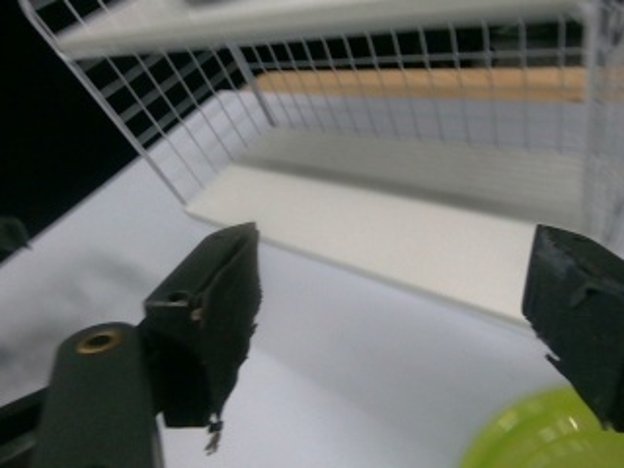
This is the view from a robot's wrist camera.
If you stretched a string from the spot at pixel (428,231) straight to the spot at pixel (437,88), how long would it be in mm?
About 227 mm, straight-line.
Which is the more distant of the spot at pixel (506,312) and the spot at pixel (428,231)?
The spot at pixel (428,231).
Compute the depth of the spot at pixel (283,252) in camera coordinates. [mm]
Depth: 381 mm.
